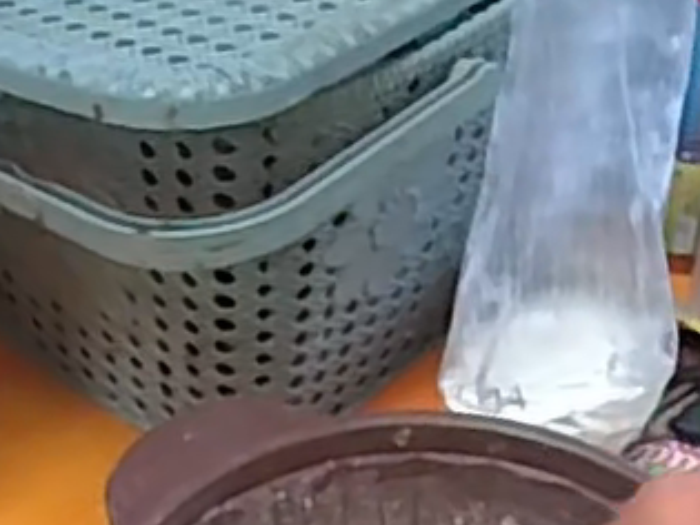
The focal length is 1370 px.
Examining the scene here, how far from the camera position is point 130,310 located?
537 mm

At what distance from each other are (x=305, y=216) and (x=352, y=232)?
6.1 centimetres

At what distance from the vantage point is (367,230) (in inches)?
20.44

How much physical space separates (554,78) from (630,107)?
1.24 inches

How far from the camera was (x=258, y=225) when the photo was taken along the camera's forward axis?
44.0 centimetres

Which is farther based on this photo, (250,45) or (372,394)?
(372,394)

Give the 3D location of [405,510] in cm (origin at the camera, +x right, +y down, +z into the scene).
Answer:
(1.9, 8.5, 47.9)

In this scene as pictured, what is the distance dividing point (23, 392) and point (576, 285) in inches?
9.90

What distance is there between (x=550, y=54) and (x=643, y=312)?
0.104 m

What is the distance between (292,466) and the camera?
0.449 m

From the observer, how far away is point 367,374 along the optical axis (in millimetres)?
590

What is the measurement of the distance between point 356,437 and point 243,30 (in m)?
0.142

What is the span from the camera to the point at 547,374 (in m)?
0.513

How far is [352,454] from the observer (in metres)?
0.460

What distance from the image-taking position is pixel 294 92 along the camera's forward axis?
1.390ft

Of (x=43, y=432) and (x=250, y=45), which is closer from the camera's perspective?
(x=250, y=45)

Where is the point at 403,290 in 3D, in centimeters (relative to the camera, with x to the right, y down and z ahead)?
(2.3, 1.2, 57.9)

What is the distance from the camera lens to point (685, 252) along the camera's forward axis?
662 mm

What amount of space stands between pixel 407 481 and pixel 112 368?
154 mm

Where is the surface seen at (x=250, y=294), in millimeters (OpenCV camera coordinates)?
(-37, 12, 504)
